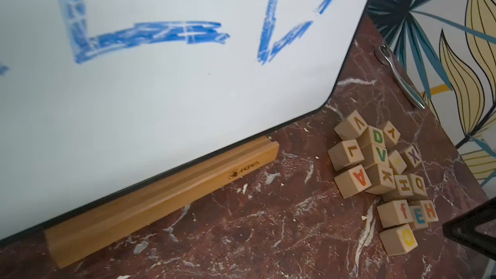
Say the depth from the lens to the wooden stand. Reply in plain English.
Seen from the camera, the wooden stand lies at a depth of 17.0 cm.
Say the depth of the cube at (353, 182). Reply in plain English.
Seen from the camera, the cube at (353, 182) lies at a depth of 33.6 cm.
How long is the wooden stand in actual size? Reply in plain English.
The length of the wooden stand is about 18.8 cm.
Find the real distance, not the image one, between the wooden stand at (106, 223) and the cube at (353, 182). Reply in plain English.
Taking depth into account, the wooden stand at (106, 223) and the cube at (353, 182) are 28.1 cm apart.
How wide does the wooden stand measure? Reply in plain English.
From the image, the width of the wooden stand is estimated at 2.5 cm.
